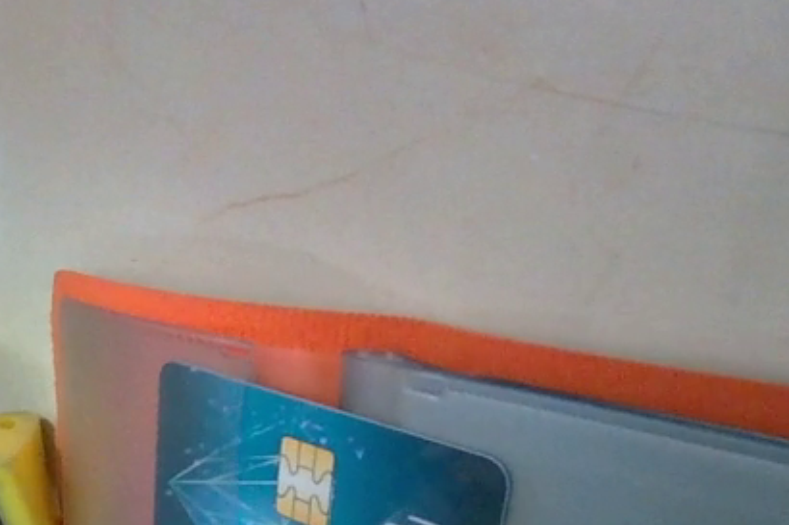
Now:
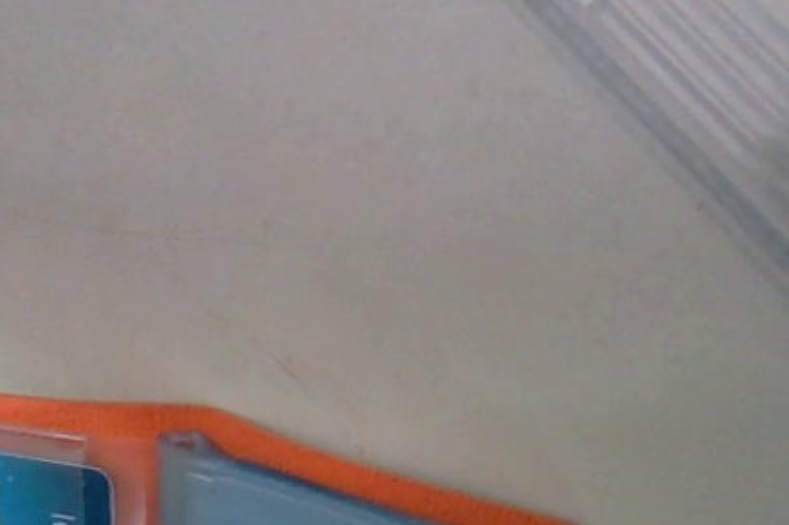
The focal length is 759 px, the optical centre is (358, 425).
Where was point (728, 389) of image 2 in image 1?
out of view
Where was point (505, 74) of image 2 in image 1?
out of view
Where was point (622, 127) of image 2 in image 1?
out of view
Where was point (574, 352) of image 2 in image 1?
out of view
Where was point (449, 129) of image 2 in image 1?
out of view
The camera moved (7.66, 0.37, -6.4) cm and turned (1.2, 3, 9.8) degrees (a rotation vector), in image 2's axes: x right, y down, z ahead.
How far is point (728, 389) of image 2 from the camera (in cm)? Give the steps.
Match in image 1: out of view, so can't triangulate
Depth ~ 8.5 cm
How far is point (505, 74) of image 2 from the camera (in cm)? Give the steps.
Match in image 1: out of view, so can't triangulate
Depth ~ 9.0 cm
